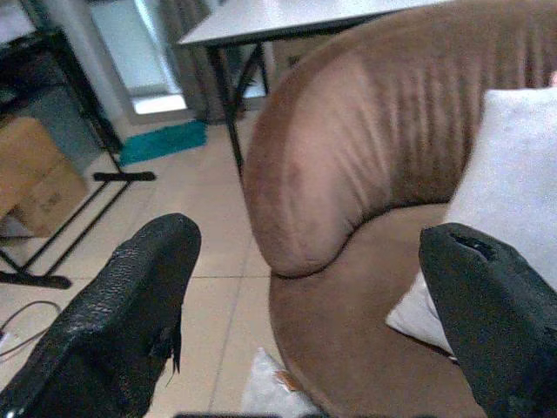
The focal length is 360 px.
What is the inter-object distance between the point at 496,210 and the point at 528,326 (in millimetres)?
443

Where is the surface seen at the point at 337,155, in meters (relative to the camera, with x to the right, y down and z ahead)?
(0.098, -0.097, 0.633)

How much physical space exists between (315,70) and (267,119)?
13.1 cm

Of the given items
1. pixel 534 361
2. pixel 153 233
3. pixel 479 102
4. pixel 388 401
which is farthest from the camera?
pixel 479 102

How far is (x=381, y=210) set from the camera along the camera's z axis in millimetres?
749

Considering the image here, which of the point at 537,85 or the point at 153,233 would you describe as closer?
the point at 153,233

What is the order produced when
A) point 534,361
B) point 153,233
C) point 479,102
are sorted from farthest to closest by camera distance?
point 479,102
point 153,233
point 534,361

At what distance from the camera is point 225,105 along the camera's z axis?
37.97 inches

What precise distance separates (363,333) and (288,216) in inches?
8.81

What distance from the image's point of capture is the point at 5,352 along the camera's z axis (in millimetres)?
1075

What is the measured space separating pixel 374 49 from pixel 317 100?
158 mm

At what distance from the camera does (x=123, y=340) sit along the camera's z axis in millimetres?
63

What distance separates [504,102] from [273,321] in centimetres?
52.1

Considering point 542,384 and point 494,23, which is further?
point 494,23

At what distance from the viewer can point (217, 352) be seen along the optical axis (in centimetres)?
98.0

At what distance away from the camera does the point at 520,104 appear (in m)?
0.49

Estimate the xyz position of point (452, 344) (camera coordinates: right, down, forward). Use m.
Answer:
(0.042, 0.033, 0.087)

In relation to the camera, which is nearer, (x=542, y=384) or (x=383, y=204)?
(x=542, y=384)

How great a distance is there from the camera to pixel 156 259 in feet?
0.24

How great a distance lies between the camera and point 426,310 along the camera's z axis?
472 millimetres

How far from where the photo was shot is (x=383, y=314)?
22.91 inches

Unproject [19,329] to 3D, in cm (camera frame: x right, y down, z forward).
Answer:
(-85.1, 38.8, 113.7)

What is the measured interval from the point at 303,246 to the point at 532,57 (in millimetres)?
511
